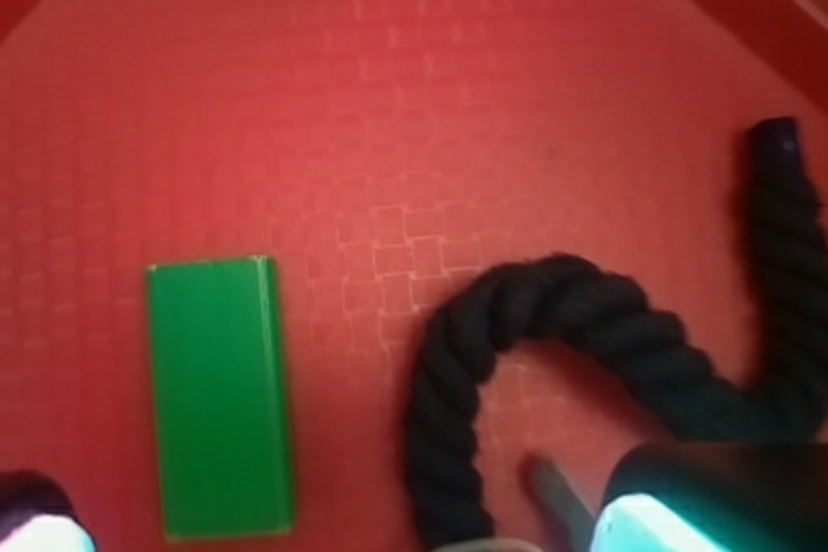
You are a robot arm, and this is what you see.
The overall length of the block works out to 6 cm.
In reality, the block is 3 cm wide.
